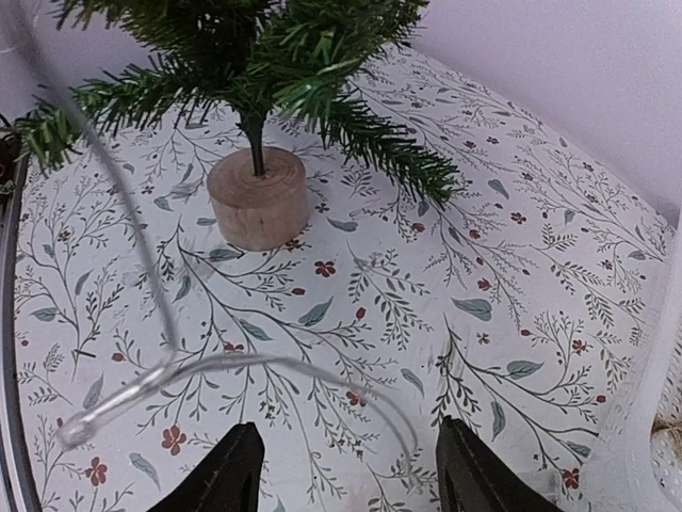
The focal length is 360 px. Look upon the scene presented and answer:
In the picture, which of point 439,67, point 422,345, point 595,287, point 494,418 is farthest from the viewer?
point 439,67

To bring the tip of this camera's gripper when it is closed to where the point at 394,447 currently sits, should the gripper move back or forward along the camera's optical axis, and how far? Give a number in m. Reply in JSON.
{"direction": "forward", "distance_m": 0.106}

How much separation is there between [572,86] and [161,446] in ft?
2.090

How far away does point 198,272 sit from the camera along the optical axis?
0.278m

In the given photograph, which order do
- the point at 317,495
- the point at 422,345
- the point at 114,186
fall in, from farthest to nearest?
1. the point at 114,186
2. the point at 422,345
3. the point at 317,495

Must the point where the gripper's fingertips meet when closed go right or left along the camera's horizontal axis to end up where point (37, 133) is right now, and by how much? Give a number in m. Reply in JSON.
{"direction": "left", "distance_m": 0.134}

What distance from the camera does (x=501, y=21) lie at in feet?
1.546

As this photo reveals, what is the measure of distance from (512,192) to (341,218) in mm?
190

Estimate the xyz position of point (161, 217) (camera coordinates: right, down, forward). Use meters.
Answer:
(-0.172, -0.035, 0.315)

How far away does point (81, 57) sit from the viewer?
0.492 metres

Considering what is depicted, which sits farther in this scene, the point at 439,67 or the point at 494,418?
the point at 439,67

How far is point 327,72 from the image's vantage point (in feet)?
0.390

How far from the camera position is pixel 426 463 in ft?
0.633

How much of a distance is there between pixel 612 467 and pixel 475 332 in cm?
13.9

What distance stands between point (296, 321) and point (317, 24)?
0.194m

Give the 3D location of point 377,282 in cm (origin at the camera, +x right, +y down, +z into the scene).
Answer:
(2.7, 2.2, 27.9)

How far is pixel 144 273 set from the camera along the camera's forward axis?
10.77 inches

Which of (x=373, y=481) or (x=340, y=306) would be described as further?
(x=340, y=306)

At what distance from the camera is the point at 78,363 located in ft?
0.713

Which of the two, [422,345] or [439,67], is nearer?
[422,345]

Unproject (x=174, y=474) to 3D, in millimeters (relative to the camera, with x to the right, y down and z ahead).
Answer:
(-103, 135, 179)

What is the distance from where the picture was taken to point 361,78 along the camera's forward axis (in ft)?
1.703

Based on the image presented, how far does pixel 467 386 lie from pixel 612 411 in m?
0.127

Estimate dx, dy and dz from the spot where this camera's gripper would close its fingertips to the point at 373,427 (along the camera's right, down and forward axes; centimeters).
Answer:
(1.8, 5.5, 11.5)

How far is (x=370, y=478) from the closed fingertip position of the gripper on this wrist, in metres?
0.124

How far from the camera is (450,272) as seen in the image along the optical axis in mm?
287

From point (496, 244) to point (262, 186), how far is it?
208mm
